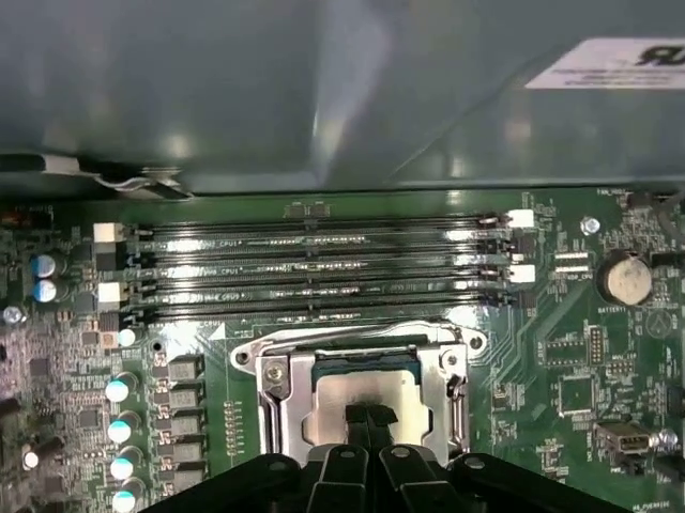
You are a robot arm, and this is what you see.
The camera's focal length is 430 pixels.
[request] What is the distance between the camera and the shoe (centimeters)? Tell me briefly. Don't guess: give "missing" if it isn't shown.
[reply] missing
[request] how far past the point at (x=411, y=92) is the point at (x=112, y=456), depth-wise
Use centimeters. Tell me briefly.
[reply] Close to 8.9 centimetres.
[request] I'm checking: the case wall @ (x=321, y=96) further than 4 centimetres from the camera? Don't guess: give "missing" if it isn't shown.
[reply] Yes
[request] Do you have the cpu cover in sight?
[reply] Yes
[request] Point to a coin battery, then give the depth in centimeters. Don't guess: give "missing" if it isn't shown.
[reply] (x=623, y=278), 17.5 centimetres
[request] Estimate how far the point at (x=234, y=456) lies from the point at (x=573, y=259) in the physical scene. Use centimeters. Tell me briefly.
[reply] Looks like 16.1 centimetres.
